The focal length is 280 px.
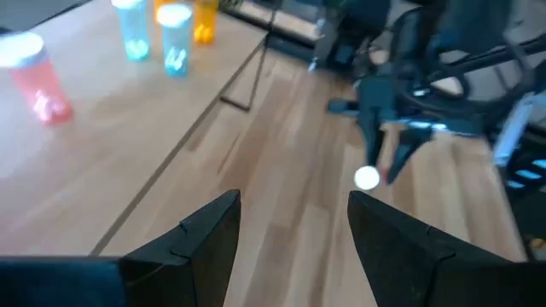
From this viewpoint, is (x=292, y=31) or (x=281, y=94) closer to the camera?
(x=281, y=94)

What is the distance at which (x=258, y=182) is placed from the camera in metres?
0.405

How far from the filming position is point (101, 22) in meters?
0.304

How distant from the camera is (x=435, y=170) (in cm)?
51.1

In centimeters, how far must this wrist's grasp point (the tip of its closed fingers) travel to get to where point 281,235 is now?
26.9

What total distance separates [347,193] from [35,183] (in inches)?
14.64

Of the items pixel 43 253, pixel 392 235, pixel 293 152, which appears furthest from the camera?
pixel 293 152

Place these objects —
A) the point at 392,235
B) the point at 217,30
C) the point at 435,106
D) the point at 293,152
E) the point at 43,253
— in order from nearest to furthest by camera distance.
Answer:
the point at 392,235 < the point at 43,253 < the point at 435,106 < the point at 217,30 < the point at 293,152

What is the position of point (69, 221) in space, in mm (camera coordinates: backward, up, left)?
(-177, -43, 133)

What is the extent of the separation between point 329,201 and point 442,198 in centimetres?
21.4

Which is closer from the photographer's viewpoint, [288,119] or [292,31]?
[288,119]

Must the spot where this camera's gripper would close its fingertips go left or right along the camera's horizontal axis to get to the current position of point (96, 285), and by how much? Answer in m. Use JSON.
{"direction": "left", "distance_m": 0.032}

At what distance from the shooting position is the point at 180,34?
249mm

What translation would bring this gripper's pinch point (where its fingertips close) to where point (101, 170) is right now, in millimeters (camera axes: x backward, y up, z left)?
(-93, 8, 138)

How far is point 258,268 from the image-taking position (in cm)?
33.3

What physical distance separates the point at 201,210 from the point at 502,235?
21.90 inches

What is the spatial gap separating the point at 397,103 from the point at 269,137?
20.5 cm

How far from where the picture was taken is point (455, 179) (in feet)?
1.663

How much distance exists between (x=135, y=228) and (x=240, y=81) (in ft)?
1.059

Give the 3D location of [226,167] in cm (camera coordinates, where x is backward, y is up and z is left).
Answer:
(-40.9, -1.8, 7.1)

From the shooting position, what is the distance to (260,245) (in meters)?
0.350

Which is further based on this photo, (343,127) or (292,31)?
(292,31)

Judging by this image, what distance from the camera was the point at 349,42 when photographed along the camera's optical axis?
22.72 inches

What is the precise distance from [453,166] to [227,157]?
430 millimetres

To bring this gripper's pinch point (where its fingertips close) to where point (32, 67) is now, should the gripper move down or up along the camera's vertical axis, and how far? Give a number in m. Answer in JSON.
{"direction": "up", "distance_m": 0.077}

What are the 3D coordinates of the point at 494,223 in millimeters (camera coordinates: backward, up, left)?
(-464, -116, -373)

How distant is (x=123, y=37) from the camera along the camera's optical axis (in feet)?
0.974
